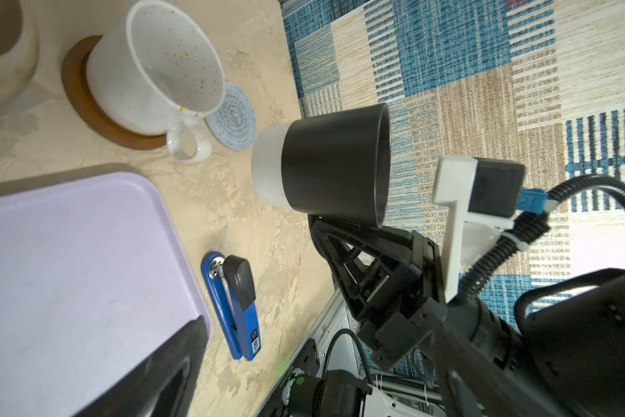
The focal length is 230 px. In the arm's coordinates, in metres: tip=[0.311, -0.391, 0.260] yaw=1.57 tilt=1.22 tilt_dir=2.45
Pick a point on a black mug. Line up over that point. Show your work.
Black mug: pixel (321, 158)
Spot straight below the gripper: (78, 312)
Offset right in the picture ≈ 0.037 m
Offset up in the picture ≈ 0.099 m
Picture right, in the arm's axes = (cos(yaw), sin(yaw)) = (cos(1.57), sin(1.57)) = (0.001, 1.000)
Picture up, in the arm's axes = (-sin(yaw), cos(yaw)) = (-1.000, 0.001)
Move = offset right · picture right + offset up · picture up = 0.037 · (0.001, 1.000) + 0.099 · (-1.000, 0.001) = (-0.099, 0.037) m
Target = tip + move = (0.311, -0.391) + (-0.099, 0.037) = (0.212, -0.354) m
Distance to move = √((-0.099)² + 0.037²) = 0.106 m
Lined up to begin with (within 0.02 m)? 0.106 ≥ 0.02, so no
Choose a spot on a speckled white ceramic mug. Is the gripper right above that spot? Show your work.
Speckled white ceramic mug: pixel (179, 77)
Spot straight below the gripper: (78, 312)
Offset right in the picture ≈ 0.012 m
Offset up in the picture ≈ 0.234 m
Picture right, in the arm's axes = (cos(yaw), sin(yaw)) = (cos(1.57), sin(1.57)) = (0.001, 1.000)
Picture up, in the arm's axes = (-sin(yaw), cos(yaw)) = (-1.000, 0.001)
Move = offset right · picture right + offset up · picture up = 0.012 · (0.001, 1.000) + 0.234 · (-1.000, 0.001) = (-0.234, 0.012) m
Target = tip + move = (0.311, -0.391) + (-0.234, 0.012) = (0.077, -0.379) m
Distance to move = √((-0.234)² + 0.012²) = 0.234 m
Lined up (within 0.02 m)? 0.234 ≥ 0.02, so no
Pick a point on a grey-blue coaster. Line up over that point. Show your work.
Grey-blue coaster: pixel (232, 123)
Spot straight below the gripper: (78, 312)
Offset right in the picture ≈ 0.118 m
Offset up in the picture ≈ 0.257 m
Picture right, in the arm's axes = (cos(yaw), sin(yaw)) = (cos(1.57), sin(1.57)) = (0.001, 1.000)
Picture up, in the arm's axes = (-sin(yaw), cos(yaw)) = (-1.000, 0.001)
Move = offset right · picture right + offset up · picture up = 0.118 · (0.001, 1.000) + 0.257 · (-1.000, 0.001) = (-0.257, 0.118) m
Target = tip + move = (0.311, -0.391) + (-0.257, 0.118) = (0.054, -0.273) m
Distance to move = √((-0.257)² + 0.118²) = 0.283 m
Lined up to begin with (within 0.02 m)? 0.283 ≥ 0.02, so no
